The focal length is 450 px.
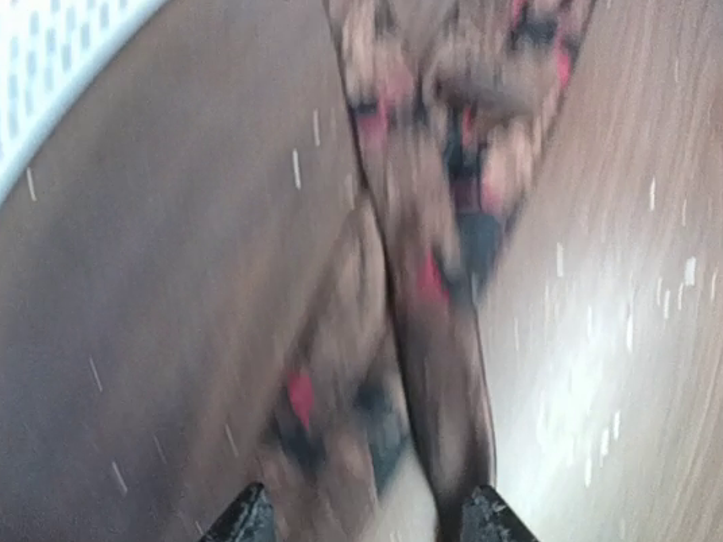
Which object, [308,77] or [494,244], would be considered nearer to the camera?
[494,244]

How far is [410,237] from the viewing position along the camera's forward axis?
18.4cm

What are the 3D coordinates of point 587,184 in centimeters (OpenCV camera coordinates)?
(10.2, -3.9, 18.6)

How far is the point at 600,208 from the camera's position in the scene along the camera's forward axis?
18.4 cm

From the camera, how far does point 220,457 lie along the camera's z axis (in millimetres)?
170

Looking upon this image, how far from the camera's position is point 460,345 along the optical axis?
0.574ft

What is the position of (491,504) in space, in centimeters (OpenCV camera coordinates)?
(2.6, 4.6, 8.0)

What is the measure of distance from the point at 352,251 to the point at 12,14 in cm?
19.3

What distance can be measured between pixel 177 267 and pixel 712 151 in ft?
0.903

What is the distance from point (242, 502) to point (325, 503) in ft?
0.317

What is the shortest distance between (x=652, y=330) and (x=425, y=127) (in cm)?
13.7

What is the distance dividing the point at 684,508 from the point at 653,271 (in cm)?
11.4

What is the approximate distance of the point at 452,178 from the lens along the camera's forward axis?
18.5 cm

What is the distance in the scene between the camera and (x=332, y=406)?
0.567 feet

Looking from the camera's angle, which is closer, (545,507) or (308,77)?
(545,507)

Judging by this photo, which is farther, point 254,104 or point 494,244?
point 254,104

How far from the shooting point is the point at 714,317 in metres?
0.171

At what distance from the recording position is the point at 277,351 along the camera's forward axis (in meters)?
0.178

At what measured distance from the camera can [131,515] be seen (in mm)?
165

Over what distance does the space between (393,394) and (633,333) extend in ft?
0.354

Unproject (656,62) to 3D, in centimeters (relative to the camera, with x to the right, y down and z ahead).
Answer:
(16.5, -11.7, 19.9)
